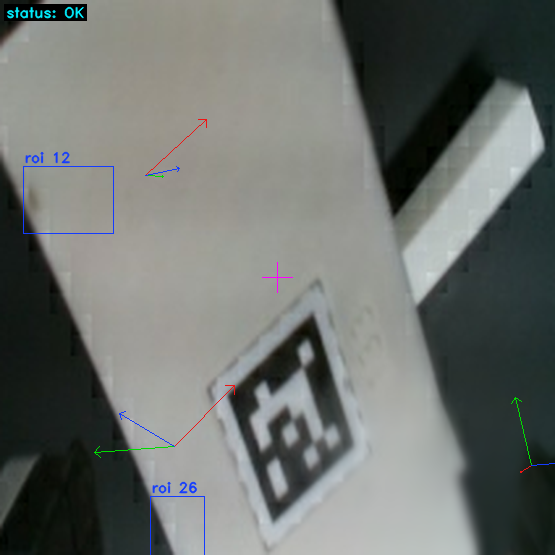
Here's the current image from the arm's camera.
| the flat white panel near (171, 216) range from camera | 7.9 cm |
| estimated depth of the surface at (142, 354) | 8.4 cm |
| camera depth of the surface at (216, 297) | 8.3 cm |
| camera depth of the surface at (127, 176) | 7.8 cm |
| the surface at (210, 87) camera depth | 7.5 cm |
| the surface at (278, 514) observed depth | 9.1 cm |
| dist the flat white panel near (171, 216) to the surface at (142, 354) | 1.7 cm |
